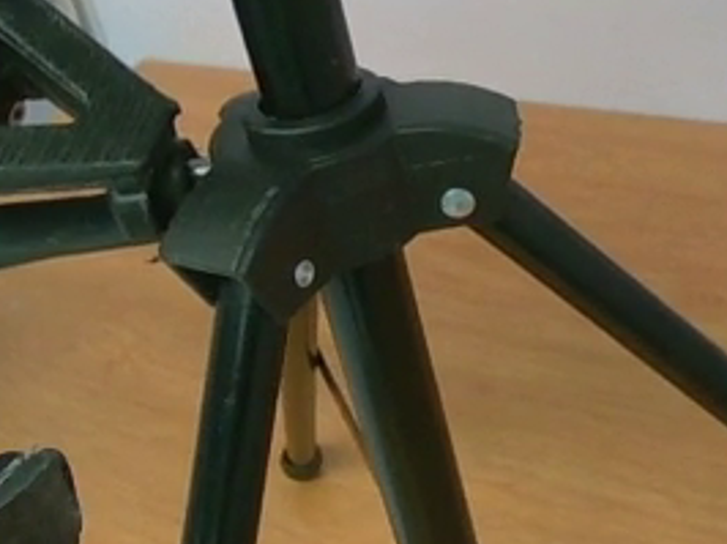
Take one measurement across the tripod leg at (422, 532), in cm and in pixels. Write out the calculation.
Actual size ~ 1.6 cm
Edge pixels: (397, 539), (469, 521)
Size in pixels = sqrt((469 - 397)**2 + (539 - 521)**2) = 74 px
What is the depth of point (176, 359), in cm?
58.0
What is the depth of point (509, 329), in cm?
55.8
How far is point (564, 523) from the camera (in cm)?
44.2
